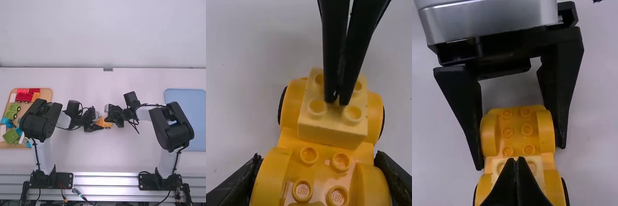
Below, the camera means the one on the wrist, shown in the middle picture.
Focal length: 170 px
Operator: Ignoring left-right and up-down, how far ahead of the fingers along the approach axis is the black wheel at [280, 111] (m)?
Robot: Roughly 0.019 m.
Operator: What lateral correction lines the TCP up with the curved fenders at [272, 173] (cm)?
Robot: Looks like 1.6 cm to the left.
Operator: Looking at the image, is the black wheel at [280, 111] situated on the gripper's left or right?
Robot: Left.
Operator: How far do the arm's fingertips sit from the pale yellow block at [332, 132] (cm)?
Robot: Estimated at 2.6 cm.
